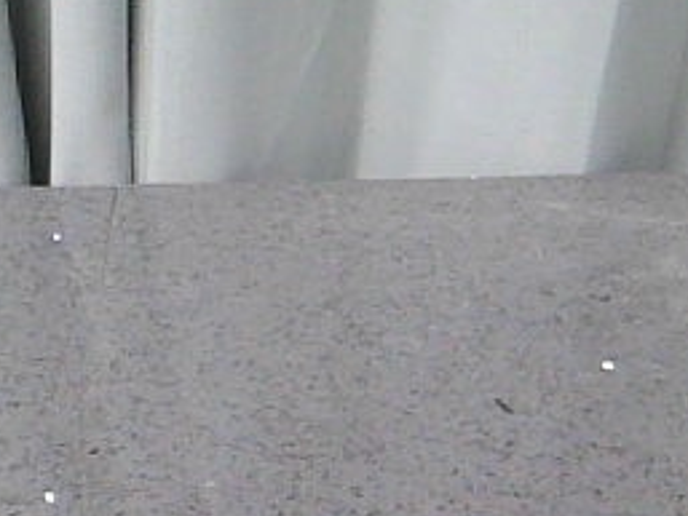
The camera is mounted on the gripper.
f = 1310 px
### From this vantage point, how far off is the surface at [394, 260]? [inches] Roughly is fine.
24 in

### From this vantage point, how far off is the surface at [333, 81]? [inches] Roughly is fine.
27 in

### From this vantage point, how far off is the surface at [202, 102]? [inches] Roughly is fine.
26 in

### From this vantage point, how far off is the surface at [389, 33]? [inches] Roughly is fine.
27 in

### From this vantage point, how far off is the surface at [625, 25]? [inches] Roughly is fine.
26 in

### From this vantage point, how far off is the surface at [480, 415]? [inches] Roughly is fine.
20 in

